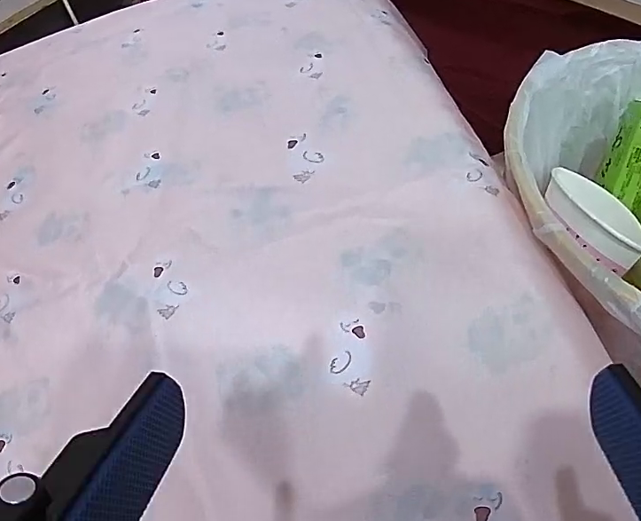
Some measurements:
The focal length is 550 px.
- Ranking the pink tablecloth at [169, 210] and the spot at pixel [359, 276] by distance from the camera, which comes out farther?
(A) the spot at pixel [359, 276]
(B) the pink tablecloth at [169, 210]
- (B)
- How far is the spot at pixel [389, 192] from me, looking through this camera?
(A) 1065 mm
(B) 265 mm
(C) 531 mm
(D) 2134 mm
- (B)
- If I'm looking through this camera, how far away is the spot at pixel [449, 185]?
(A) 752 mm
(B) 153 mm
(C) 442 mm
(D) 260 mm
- (D)
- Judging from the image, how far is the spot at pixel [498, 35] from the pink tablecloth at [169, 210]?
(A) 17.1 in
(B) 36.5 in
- (A)
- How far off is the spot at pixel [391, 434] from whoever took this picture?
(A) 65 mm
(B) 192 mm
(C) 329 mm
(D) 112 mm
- (B)
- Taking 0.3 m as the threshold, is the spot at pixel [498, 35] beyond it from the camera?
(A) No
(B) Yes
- (B)
